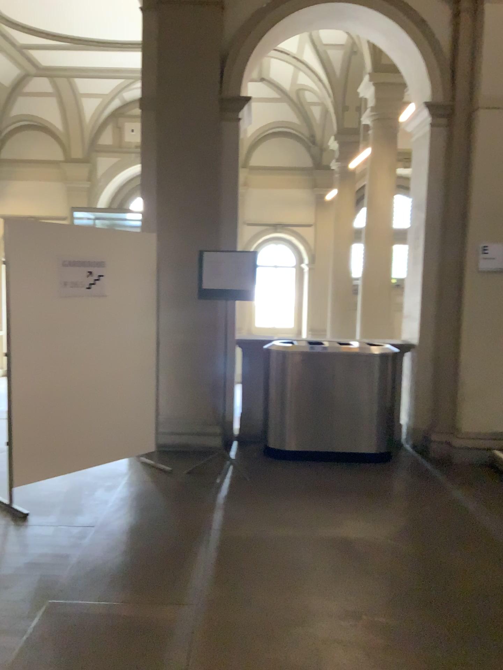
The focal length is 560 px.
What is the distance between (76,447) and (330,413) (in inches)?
84.0

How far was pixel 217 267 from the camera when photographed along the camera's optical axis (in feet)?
14.8

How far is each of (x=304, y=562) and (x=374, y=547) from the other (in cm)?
48

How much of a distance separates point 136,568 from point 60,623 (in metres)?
0.55

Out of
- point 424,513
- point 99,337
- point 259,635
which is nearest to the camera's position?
point 259,635

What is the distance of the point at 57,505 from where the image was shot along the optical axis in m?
3.80

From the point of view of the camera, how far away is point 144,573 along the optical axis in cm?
297

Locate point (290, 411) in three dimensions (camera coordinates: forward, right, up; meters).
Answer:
(4.87, 0.33, -0.68)

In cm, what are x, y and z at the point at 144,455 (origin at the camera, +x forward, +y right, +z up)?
(473, -92, -104)

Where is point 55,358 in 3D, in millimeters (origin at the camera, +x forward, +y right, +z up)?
(3936, -1390, -180)

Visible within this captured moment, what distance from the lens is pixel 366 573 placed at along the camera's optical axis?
9.90 ft

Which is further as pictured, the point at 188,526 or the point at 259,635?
the point at 188,526

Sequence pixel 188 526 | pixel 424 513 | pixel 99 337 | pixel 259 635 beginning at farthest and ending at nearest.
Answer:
pixel 99 337
pixel 424 513
pixel 188 526
pixel 259 635

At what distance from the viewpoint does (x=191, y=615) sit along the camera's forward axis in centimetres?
261

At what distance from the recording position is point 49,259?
3.87 m

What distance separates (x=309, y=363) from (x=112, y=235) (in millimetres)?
1952

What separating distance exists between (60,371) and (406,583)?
2.62 metres

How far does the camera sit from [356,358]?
488 cm

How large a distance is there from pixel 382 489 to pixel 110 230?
286 cm

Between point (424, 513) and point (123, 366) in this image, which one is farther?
point (123, 366)

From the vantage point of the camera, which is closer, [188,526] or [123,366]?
[188,526]

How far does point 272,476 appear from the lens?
176 inches

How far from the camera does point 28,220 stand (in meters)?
3.78
